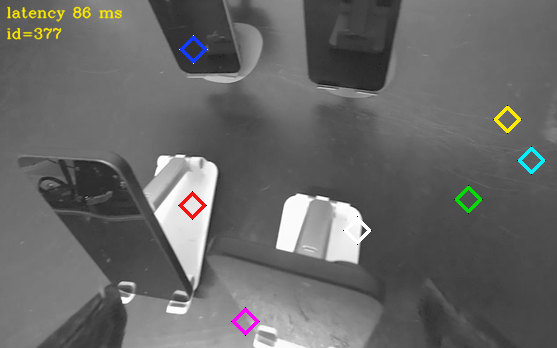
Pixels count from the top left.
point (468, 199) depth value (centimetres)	25.6
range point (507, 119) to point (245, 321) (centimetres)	27.5
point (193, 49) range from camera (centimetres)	28.1
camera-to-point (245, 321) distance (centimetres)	26.1
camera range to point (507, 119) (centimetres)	26.8
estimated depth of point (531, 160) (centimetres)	25.5
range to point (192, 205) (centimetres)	29.1
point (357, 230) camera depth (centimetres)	26.3
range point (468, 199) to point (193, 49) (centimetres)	27.4
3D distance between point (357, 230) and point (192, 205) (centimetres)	15.2
